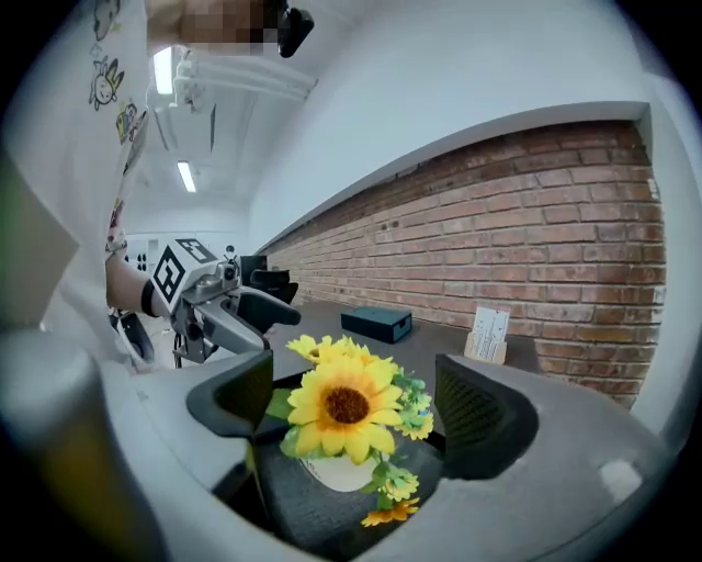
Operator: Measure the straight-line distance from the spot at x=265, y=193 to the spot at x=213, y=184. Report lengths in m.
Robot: ~1.99 metres
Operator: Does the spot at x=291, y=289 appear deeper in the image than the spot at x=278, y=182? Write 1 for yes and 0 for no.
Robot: 0
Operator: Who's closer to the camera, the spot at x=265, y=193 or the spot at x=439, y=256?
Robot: the spot at x=439, y=256
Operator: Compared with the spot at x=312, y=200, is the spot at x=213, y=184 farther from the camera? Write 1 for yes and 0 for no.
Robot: 1
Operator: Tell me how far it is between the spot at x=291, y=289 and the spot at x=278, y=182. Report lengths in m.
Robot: ~1.27 metres
